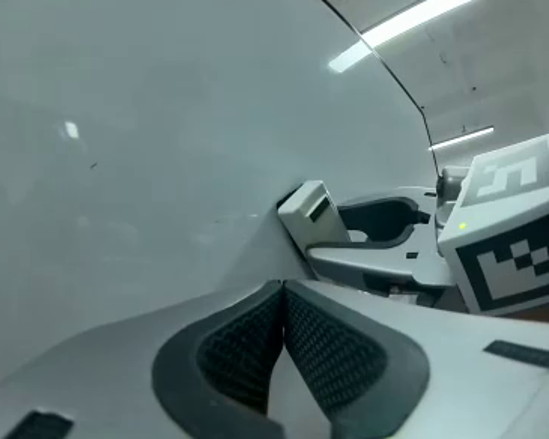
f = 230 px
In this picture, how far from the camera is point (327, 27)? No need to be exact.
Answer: Estimated at 37 centimeters.
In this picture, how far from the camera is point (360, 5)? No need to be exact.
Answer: Estimated at 175 centimeters.
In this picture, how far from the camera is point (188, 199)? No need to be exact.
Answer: Estimated at 17 centimeters.
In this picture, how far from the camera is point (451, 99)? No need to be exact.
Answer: Estimated at 327 centimeters.
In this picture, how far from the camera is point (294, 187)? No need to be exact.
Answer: Estimated at 25 centimeters.
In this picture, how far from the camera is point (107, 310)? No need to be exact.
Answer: Estimated at 13 centimeters.
